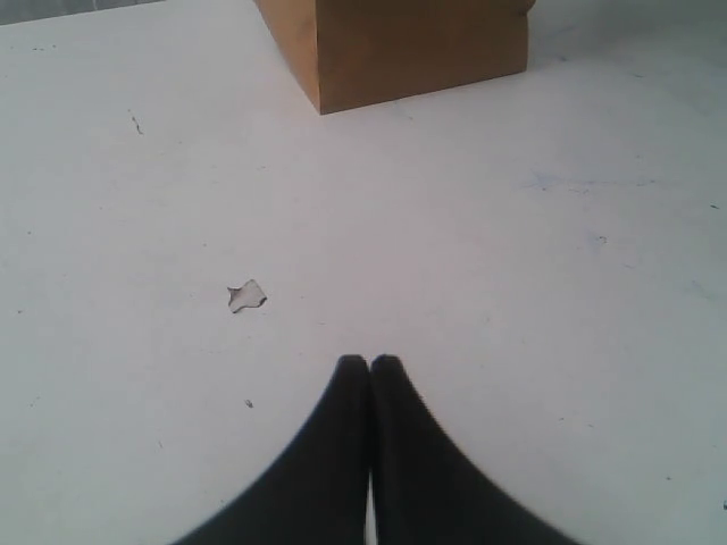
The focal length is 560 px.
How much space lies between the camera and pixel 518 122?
0.46 m

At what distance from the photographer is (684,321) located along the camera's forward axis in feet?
0.99

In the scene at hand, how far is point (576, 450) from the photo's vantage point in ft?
0.81

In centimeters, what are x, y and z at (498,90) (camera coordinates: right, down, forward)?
(12.3, -14.2, 50.7)

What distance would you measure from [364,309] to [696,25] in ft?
1.88

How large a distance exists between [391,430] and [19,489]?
21.6 centimetres

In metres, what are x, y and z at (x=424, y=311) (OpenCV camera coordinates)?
(0.034, 0.035, 0.306)

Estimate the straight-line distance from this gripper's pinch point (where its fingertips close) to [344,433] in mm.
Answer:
35

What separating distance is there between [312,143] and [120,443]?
260mm

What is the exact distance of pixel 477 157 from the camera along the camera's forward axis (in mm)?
424

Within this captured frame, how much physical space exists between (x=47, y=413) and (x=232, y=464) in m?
0.09

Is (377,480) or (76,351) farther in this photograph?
(76,351)

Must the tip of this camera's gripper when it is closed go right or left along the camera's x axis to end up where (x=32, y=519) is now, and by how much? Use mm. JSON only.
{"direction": "left", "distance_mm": 132}

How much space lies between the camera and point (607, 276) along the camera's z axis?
1.079 ft

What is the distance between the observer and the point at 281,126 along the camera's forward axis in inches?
17.82

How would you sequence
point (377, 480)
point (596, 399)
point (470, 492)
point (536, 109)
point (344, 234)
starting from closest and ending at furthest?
point (470, 492), point (377, 480), point (596, 399), point (344, 234), point (536, 109)

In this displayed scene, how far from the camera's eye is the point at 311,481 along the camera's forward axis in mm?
72

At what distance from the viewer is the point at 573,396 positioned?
26.7cm

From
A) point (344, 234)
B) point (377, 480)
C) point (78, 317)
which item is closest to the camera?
point (377, 480)

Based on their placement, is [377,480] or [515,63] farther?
[515,63]

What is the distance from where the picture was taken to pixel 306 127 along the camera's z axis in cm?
45.2

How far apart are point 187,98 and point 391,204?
223 millimetres

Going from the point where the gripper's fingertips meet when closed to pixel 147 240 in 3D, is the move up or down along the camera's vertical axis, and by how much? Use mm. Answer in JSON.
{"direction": "up", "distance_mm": 36}

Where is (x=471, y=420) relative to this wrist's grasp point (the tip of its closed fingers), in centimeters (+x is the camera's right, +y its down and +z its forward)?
(4.9, 4.8, 13.7)

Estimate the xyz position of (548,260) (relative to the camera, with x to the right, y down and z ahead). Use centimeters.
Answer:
(11.2, 0.8, 33.8)

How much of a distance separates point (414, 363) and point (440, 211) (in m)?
0.13
